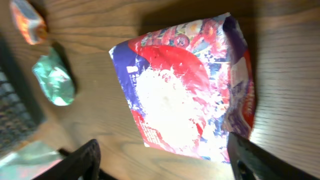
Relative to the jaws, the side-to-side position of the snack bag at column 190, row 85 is 2.4 cm right.
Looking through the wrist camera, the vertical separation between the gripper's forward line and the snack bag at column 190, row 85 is 2.2 cm up.
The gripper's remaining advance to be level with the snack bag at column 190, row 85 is 4.5 cm.
